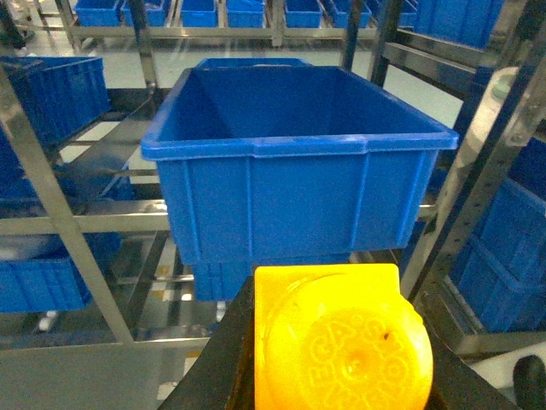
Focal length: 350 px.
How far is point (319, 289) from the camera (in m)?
0.07
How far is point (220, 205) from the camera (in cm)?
40.8
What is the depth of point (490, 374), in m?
0.76
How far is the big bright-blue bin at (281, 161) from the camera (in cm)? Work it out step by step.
Physical size ≈ 32.5 cm
Endpoints: (158, 167), (436, 155)
Apparent size = √((436 − 158)² + (167 − 155)²) = 278 px
Distance from the camera = focal length × physical size / apparent size = 350 × 32.5 / 278 = 40.9 cm
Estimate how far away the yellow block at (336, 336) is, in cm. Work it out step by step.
Physical size ≈ 3.3 cm
Endpoints: (255, 336), (427, 336)
Apparent size = 427 − 255 = 172 px
Distance from the camera = focal length × physical size / apparent size = 350 × 3.3 / 172 = 6.7 cm
